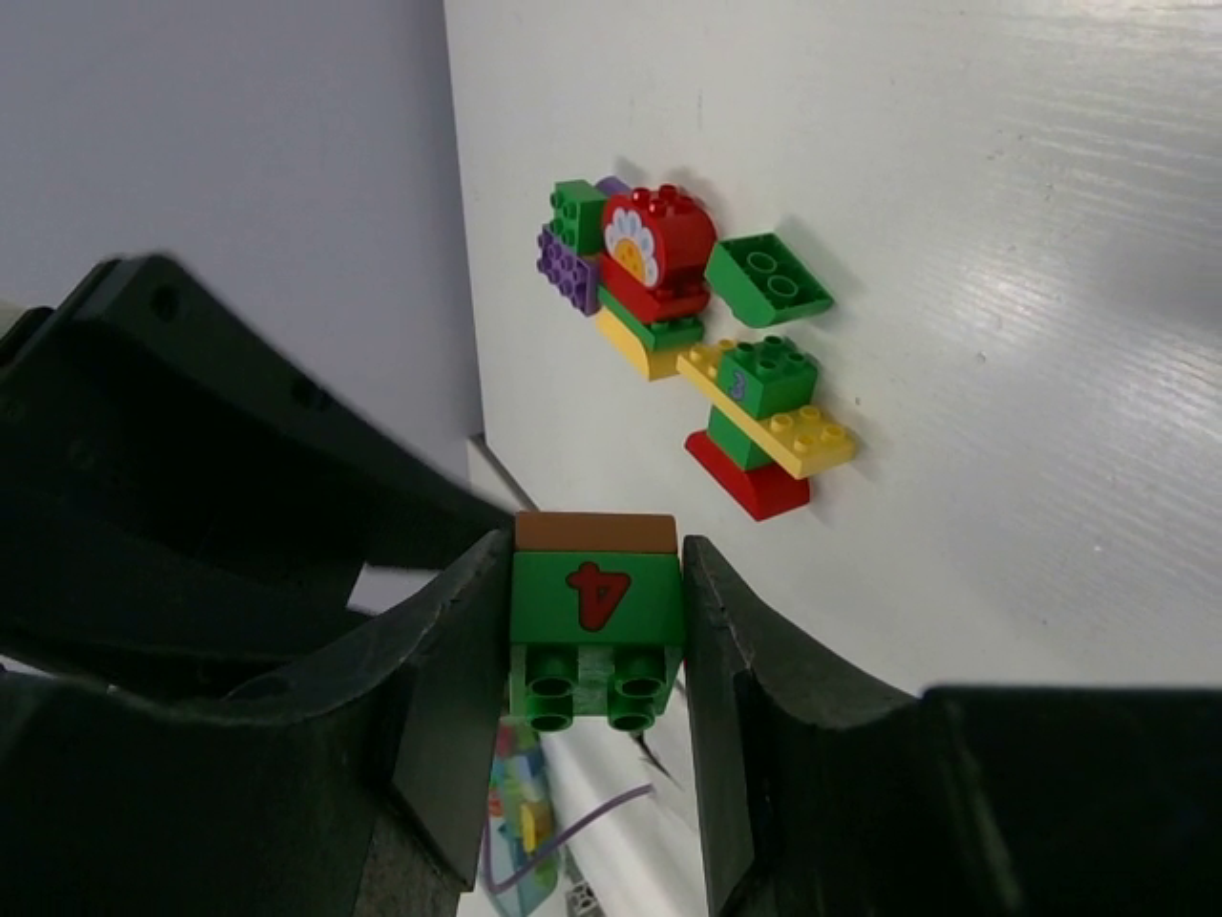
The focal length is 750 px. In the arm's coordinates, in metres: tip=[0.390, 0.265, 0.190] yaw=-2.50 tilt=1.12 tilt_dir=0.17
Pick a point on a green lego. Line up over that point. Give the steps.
Green lego: pixel (753, 272)
Going straight down, the gripper lands at: (1114, 395)
Gap right in the picture ≈ -0.143 m
Gap up in the picture ≈ 0.012 m
Picture right, in the arm's axes = (cos(yaw), sin(yaw)) = (cos(-2.50), sin(-2.50)) = (-0.801, -0.598)
Picture up, in the arm's axes = (-sin(yaw), cos(yaw)) = (0.598, -0.801)
Move = gap right × picture right + gap up × picture up = -0.143 × (-0.801, -0.598) + 0.012 × (0.598, -0.801) = (0.122, 0.076) m
Goal = tip + move = (0.390, 0.265) + (0.122, 0.076) = (0.512, 0.341) m
Distance to move = √(0.122² + 0.076²) = 0.144 m
Lined up already (within 0.02 m)? 0.144 ≥ 0.02, so no
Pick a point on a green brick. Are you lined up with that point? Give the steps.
Green brick: pixel (770, 377)
Going straight down, the gripper lands at: (1114, 395)
Gap right in the picture ≈ -0.126 m
Gap up in the picture ≈ -0.030 m, ignoring height (the point only appears above the landing spot because of the viewpoint)
Picture right, in the arm's axes = (cos(yaw), sin(yaw)) = (cos(-2.50), sin(-2.50)) = (-0.801, -0.598)
Picture up, in the arm's axes = (-sin(yaw), cos(yaw)) = (0.598, -0.801)
Move = gap right × picture right + gap up × picture up = -0.126 × (-0.801, -0.598) + (-0.030) × (0.598, -0.801) = (0.083, 0.099) m
Goal = tip + move = (0.390, 0.265) + (0.083, 0.099) = (0.473, 0.364) m
Distance to move = √(0.083² + 0.099²) = 0.129 m
Lined up (within 0.02 m)? 0.129 ≥ 0.02, so no
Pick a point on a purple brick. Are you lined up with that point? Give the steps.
Purple brick: pixel (575, 276)
Going straight down, the gripper lands at: (1114, 395)
Gap right in the picture ≈ -0.283 m
Gap up in the picture ≈ -0.015 m, ignoring height (the point only appears above the landing spot because of the viewpoint)
Picture right, in the arm's axes = (cos(yaw), sin(yaw)) = (cos(-2.50), sin(-2.50)) = (-0.801, -0.598)
Picture up, in the arm's axes = (-sin(yaw), cos(yaw)) = (0.598, -0.801)
Move = gap right × picture right + gap up × picture up = -0.283 × (-0.801, -0.598) + (-0.015) × (0.598, -0.801) = (0.218, 0.181) m
Goal = tip + move = (0.390, 0.265) + (0.218, 0.181) = (0.608, 0.446) m
Distance to move = √(0.218² + 0.181²) = 0.283 m
Lined up (within 0.02 m)? 0.283 ≥ 0.02, so no
